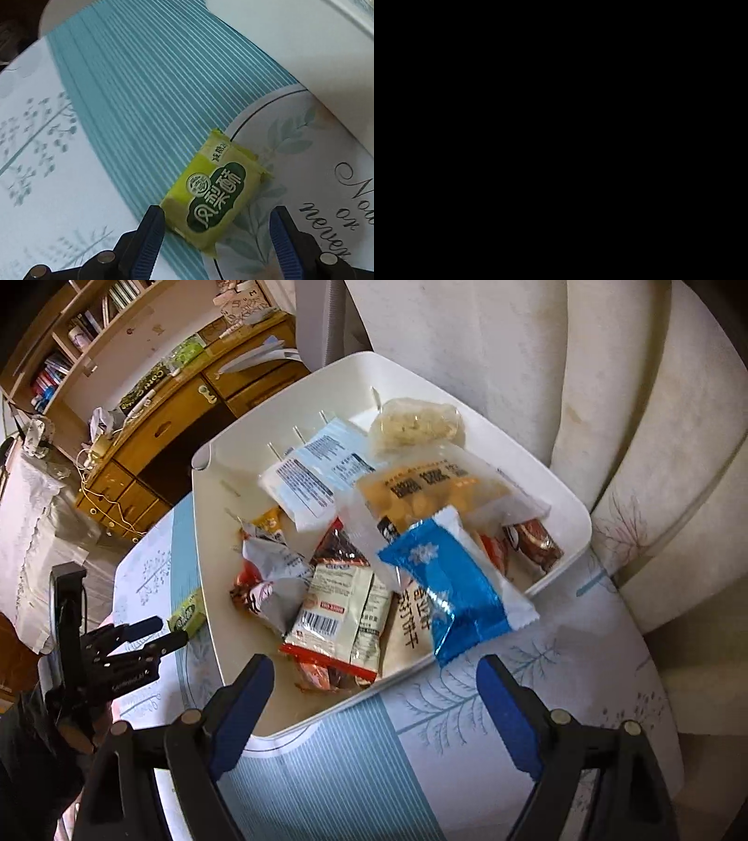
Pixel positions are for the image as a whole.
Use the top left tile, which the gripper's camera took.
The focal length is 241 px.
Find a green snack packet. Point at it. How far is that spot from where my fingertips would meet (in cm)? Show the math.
Where the fingertips would meet: at (214, 214), depth ≈ 13.1 cm
Green snack packet: at (214, 192), depth ≈ 12.9 cm
Ahead = object depth - fingertip depth = 12.9 - 13.1 = -0.2 cm
Right of the fingertips ≈ 0.0 cm
Down from the fingertips ≈ -1.2 cm
Total distance = √(ahead² + right² + down²) = √((-0.2)² + 0.0² + (-1.2)²) = 1.2 cm
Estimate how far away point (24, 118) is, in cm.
15.6
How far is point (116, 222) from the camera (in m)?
0.138
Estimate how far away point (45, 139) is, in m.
0.152
